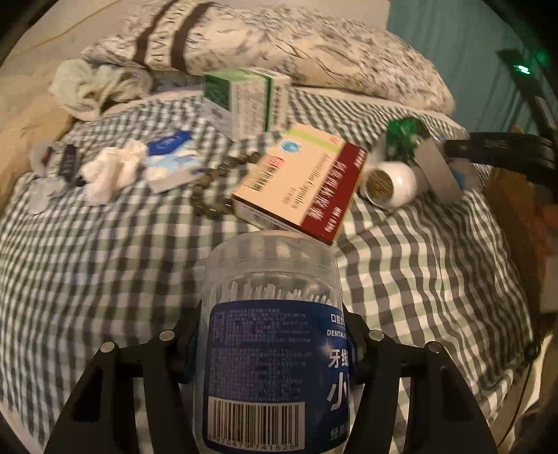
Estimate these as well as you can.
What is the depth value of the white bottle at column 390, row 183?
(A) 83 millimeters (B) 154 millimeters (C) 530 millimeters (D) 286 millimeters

(B)

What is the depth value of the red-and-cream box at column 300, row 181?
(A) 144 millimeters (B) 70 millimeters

(A)

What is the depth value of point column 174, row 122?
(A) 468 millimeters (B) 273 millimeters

(B)

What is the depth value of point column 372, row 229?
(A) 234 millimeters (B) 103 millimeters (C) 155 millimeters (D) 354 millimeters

(C)

